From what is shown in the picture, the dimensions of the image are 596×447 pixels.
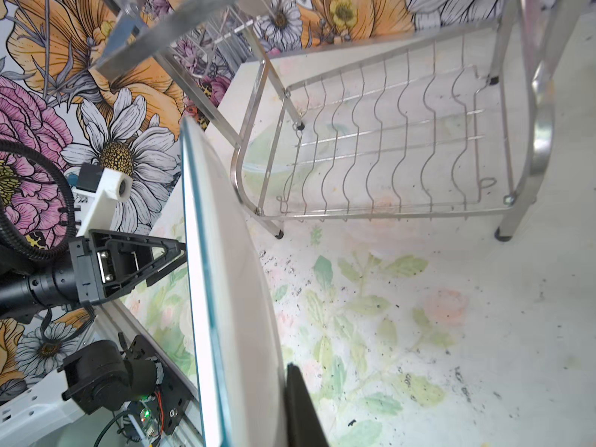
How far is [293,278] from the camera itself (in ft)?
1.359

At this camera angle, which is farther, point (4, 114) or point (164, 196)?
point (164, 196)

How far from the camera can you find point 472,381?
0.931 ft

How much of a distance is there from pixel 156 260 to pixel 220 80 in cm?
69.4

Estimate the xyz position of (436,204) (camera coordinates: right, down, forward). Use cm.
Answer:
(18.7, -2.3, 36.7)

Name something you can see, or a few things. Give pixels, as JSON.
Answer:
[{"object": "plate", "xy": [232, 289]}]

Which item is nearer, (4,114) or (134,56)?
(134,56)

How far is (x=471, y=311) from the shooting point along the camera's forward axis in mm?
309

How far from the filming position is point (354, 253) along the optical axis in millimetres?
390

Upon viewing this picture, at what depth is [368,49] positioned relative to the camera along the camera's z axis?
54.8cm

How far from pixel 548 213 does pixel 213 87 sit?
79.0 centimetres

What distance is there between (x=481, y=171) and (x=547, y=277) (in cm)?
13.8

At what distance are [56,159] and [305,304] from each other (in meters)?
0.584

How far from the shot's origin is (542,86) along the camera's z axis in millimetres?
226

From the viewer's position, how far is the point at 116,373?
0.337 meters

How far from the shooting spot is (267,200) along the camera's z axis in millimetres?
503

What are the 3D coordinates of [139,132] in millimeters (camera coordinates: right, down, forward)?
(-404, -214, 612)

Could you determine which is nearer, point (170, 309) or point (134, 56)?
point (134, 56)
